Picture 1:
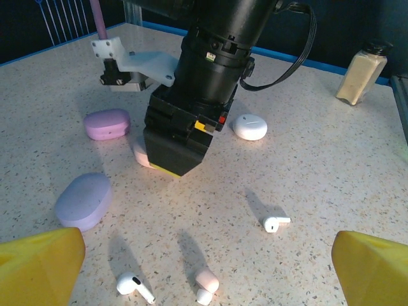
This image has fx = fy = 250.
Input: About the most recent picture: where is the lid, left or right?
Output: right
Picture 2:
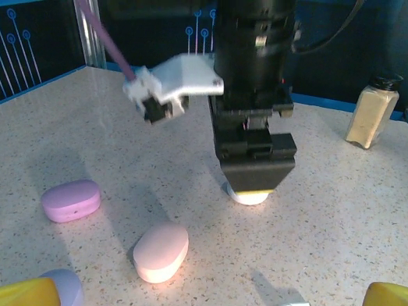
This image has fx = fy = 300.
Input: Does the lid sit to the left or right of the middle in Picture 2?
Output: right
